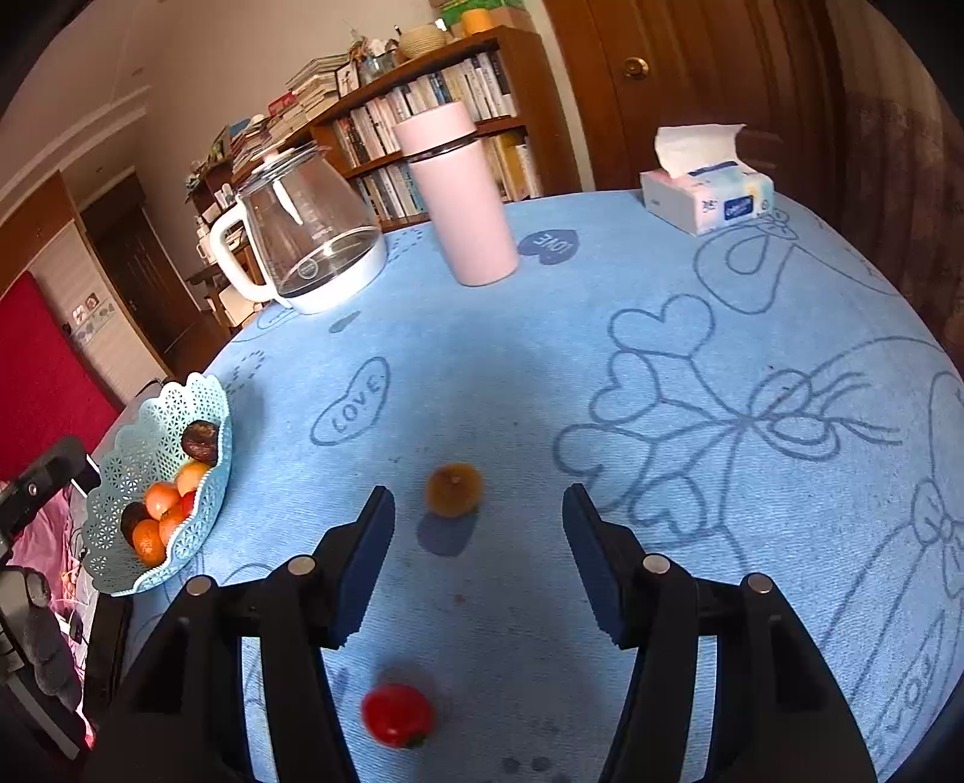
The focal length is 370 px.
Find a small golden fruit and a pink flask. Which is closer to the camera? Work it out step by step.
Small golden fruit: pixel (453, 489), depth ≈ 16.4 cm
Pink flask: pixel (460, 193), depth ≈ 26.1 cm
Comparison: 16.4 < 26.1
Closer: small golden fruit
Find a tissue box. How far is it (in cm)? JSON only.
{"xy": [705, 193], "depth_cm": 25.2}
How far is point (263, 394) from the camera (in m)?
0.30
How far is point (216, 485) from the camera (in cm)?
19.5
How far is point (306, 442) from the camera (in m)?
0.24
